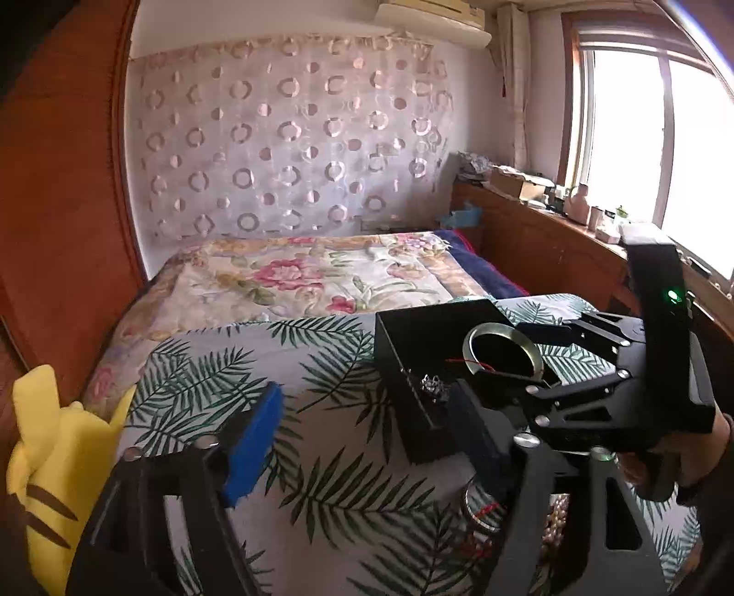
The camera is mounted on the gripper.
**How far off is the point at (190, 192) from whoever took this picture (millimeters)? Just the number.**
1543

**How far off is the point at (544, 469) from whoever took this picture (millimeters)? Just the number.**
57

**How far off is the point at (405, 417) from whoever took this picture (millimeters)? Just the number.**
204

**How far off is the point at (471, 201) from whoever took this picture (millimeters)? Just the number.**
1871

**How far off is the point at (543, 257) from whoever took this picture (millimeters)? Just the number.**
1343

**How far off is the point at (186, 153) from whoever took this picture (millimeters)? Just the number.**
1388

